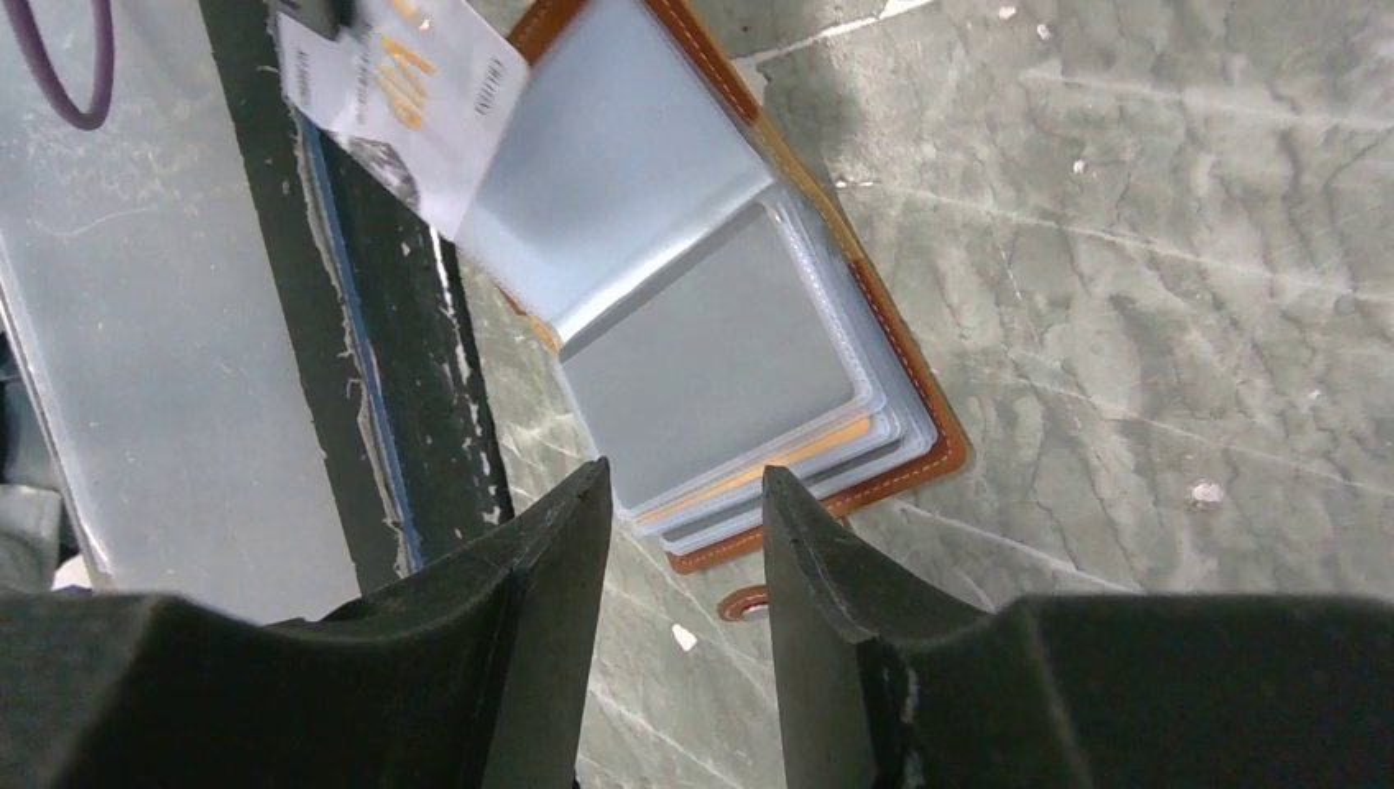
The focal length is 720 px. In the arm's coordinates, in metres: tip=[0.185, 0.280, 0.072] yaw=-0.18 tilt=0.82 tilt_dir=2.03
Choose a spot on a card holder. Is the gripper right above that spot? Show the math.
Card holder: at (655, 234)
Spot straight below the gripper: (772, 433)
Offset right in the image ≈ -0.039 m
Offset up in the image ≈ 0.049 m
Image right, in the arm's axes = (cos(yaw), sin(yaw)) = (cos(-0.18), sin(-0.18)) = (0.984, -0.179)
Image up, in the arm's axes = (-sin(yaw), cos(yaw)) = (0.179, 0.984)
Move = offset right × image right + offset up × image up = -0.039 × (0.984, -0.179) + 0.049 × (0.179, 0.984) = (-0.030, 0.055) m
New position = tip + move = (0.185, 0.280) + (-0.030, 0.055) = (0.155, 0.335) m
Length of the move = √((-0.030)² + 0.055²) = 0.063 m
Lined up (within 0.02 m)? 0.063 ≥ 0.02, so no
